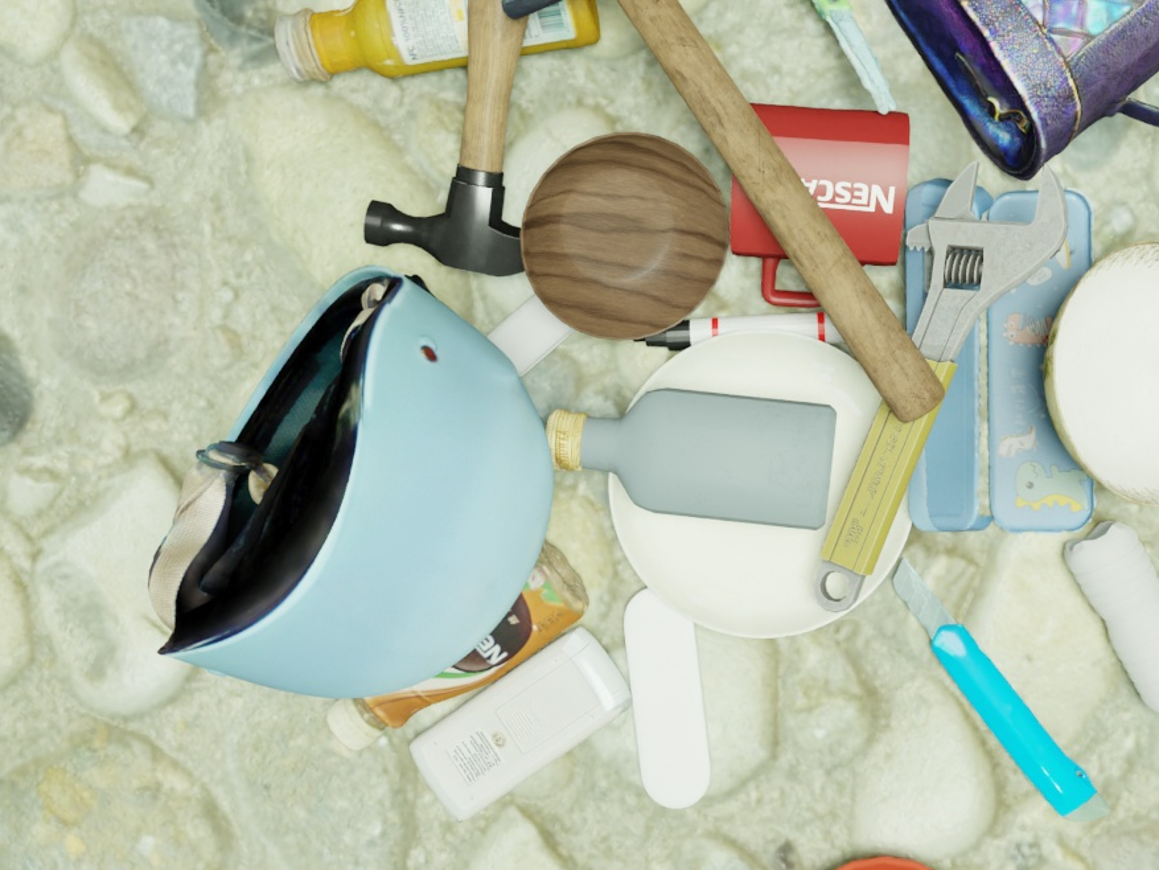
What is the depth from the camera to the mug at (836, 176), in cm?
70.9
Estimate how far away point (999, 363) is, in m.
0.71
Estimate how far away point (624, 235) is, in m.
0.68
